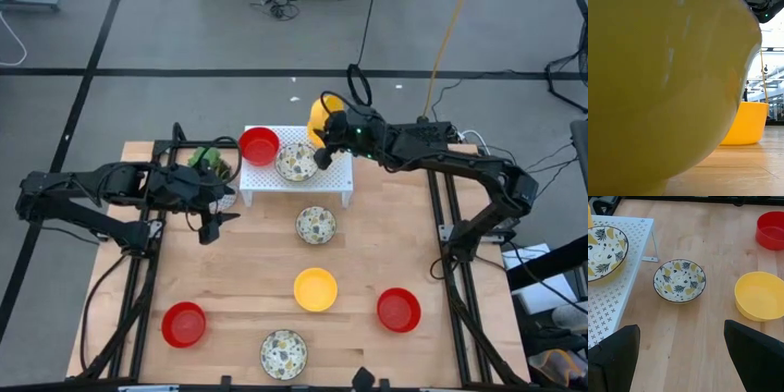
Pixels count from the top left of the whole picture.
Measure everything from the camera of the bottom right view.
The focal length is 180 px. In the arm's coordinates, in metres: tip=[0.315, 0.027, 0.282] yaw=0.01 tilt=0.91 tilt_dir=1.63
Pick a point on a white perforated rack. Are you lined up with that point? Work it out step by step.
White perforated rack: pixel (606, 313)
Where the gripper would land if lowered straight down: (679, 380)
Offset right in the image ≈ -0.115 m
Offset up in the image ≈ 0.085 m
Image right, in the arm's axes = (cos(yaw), sin(yaw)) = (cos(0.01), sin(0.01)) = (1.000, 0.010)
Image up, in the arm's axes = (-sin(yaw), cos(yaw)) = (-0.010, 1.000)
Move = offset right · image right + offset up · image up = -0.115 · (1.000, 0.010) + 0.085 · (-0.010, 1.000) = (-0.116, 0.084) m
Target = tip + move = (0.315, 0.027) + (-0.116, 0.084) = (0.199, 0.111) m
Length of the move = √((-0.116)² + 0.084²) = 0.143 m
Lined up (within 0.02 m)? 0.143 ≥ 0.02, so no
